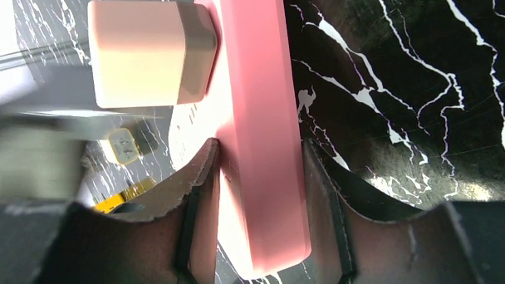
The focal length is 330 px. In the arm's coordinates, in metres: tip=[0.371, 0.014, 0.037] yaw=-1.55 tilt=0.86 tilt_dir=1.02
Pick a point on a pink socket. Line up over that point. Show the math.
Pink socket: at (247, 108)
Where the gripper would land: (307, 121)
Error right in the image ≈ 0.005 m (measured parallel to the ground, though from here the point appears left of the landing spot)
Error up in the image ≈ 0.026 m
Image right, in the arm's axes = (cos(yaw), sin(yaw)) = (cos(-1.55), sin(-1.55)) = (0.021, -1.000)
Image up, in the arm's axes = (-sin(yaw), cos(yaw)) = (1.000, 0.021)
Move = error right · image right + error up · image up = 0.005 · (0.021, -1.000) + 0.026 · (1.000, 0.021) = (0.026, -0.004) m
New position = tip + move = (0.371, 0.014) + (0.026, -0.004) = (0.397, 0.010) m
Length of the move = √(0.026² + (-0.004)²) = 0.026 m
Lined up to begin with (within 0.02 m)? 0.026 ≥ 0.02, so no
